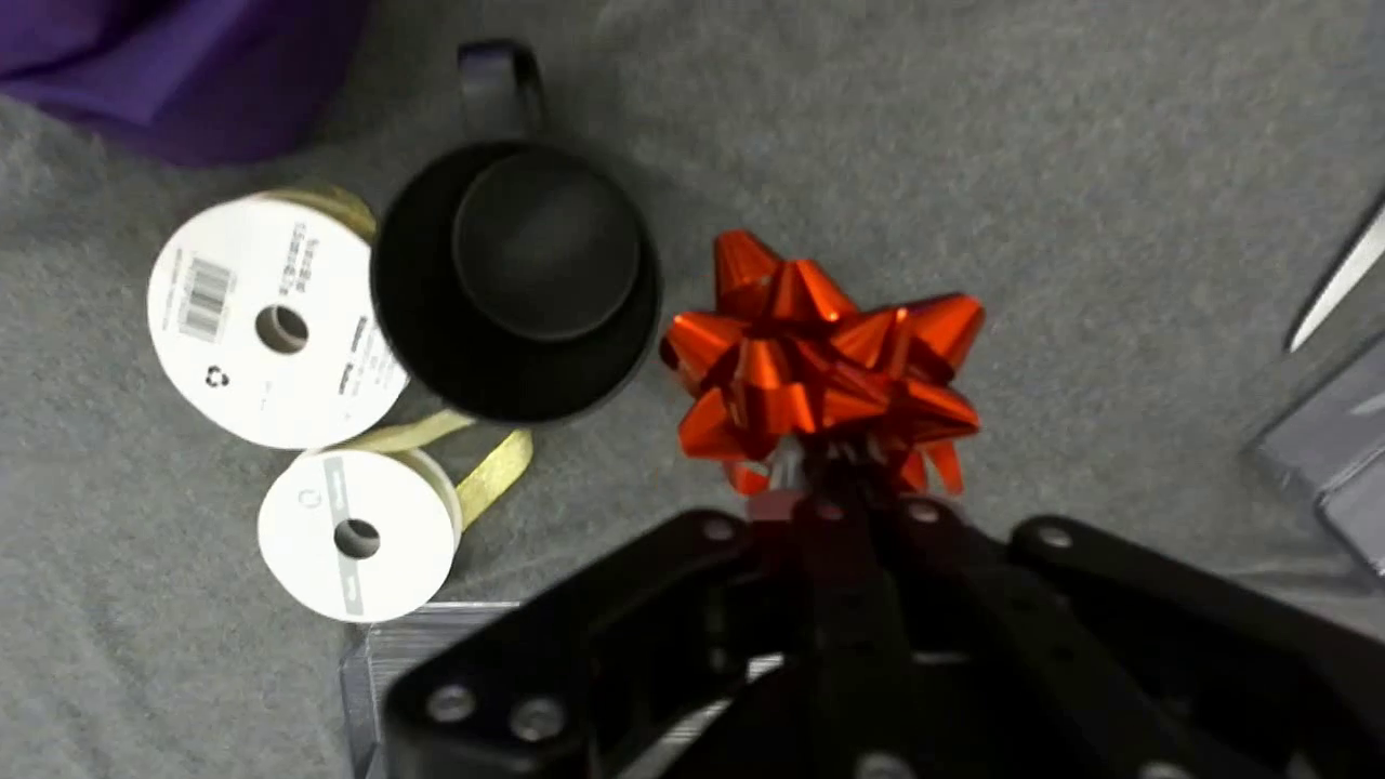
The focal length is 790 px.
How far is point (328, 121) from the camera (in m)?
0.304
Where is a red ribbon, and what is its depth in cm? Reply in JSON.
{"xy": [829, 358], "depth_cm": 15.0}
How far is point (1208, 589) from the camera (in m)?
0.108
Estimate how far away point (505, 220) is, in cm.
29.5
